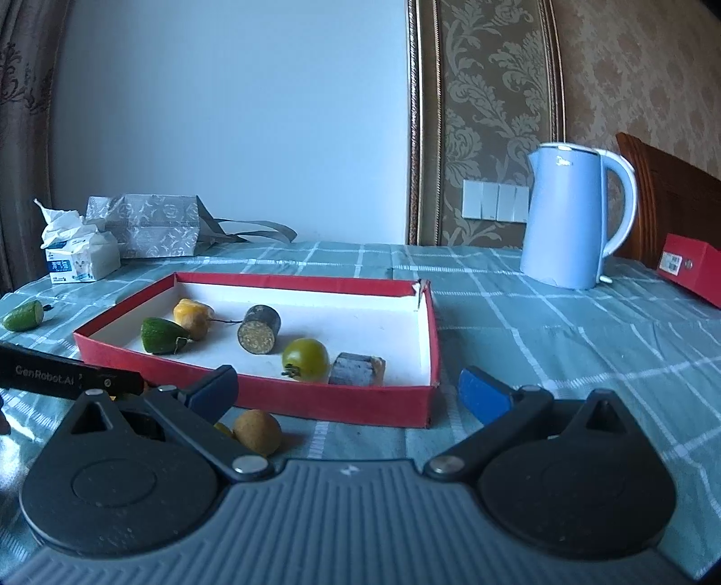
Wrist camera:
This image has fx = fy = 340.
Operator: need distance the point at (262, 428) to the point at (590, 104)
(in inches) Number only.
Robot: 41.6
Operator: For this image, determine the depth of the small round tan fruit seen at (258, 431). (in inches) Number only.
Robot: 6.7
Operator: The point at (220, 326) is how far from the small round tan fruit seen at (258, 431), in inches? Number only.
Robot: 7.1
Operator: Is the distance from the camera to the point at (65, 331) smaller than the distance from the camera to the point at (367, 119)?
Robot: Yes.
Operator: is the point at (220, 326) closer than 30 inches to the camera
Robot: Yes.
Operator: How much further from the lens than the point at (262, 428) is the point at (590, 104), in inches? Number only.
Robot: 19.0
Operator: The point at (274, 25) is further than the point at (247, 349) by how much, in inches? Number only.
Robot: 14.7
